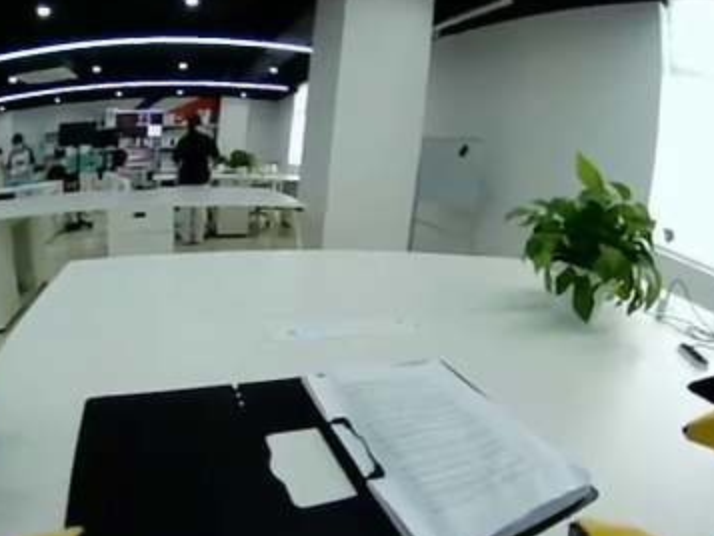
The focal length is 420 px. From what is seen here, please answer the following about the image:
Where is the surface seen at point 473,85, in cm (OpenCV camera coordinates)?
(108.4, -174.3, 358.8)

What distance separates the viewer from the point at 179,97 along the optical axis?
6153mm

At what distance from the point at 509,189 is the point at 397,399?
122.22 inches

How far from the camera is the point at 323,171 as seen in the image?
301.9 cm

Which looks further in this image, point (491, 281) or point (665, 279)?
point (665, 279)

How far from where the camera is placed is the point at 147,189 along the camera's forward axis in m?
3.139

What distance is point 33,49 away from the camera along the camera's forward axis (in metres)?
3.352

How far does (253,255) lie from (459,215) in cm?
289.7

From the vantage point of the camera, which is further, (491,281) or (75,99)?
(75,99)

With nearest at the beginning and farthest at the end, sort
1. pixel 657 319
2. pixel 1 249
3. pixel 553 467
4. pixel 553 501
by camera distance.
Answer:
1. pixel 553 501
2. pixel 553 467
3. pixel 657 319
4. pixel 1 249

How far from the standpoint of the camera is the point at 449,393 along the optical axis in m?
0.505

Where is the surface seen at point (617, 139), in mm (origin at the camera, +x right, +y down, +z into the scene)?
(1712, -926, 2324)

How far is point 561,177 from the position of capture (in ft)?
9.059

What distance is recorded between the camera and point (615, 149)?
2338 mm

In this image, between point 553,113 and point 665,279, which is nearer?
point 665,279

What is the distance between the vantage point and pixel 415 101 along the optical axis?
3076mm

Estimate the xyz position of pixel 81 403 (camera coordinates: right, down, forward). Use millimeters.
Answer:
(-321, 145, 394)

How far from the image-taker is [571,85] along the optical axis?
8.641 ft

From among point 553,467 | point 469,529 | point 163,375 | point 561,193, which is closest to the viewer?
point 469,529

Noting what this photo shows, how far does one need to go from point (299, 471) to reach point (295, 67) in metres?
7.022

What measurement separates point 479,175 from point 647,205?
1.490 meters

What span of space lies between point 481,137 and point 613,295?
9.460ft

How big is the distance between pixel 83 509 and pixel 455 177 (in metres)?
3.630
